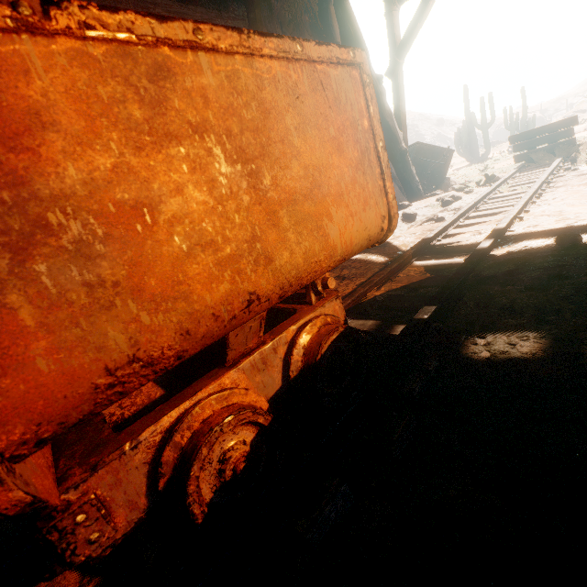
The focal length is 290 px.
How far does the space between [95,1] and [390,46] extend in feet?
20.9

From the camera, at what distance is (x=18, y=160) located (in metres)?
0.49

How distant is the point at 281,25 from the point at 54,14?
5.18 metres

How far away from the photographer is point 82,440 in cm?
92

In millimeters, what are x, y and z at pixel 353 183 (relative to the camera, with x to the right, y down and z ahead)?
(229, -418, 1120)

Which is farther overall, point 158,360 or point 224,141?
point 224,141

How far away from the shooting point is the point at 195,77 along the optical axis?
27.5 inches

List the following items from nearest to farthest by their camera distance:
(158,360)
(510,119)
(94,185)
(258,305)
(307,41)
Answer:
1. (94,185)
2. (158,360)
3. (258,305)
4. (307,41)
5. (510,119)

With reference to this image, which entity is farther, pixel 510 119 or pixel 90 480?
pixel 510 119

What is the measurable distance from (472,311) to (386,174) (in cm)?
115

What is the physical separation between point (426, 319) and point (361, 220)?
36.7 inches

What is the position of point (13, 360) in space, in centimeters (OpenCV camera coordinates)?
(-47, 11, 49)

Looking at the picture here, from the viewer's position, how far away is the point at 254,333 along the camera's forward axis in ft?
3.61

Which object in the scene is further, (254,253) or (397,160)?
(397,160)

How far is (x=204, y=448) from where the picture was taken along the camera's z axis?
836 millimetres

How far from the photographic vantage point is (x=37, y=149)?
51 centimetres

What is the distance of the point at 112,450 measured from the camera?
82cm

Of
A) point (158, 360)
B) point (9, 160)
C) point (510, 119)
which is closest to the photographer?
point (9, 160)

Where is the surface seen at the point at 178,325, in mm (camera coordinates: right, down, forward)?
(-268, 74, 683)

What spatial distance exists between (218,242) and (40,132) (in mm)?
374

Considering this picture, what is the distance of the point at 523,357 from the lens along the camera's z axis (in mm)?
1409

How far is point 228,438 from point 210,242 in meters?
0.62

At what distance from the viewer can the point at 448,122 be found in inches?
2100
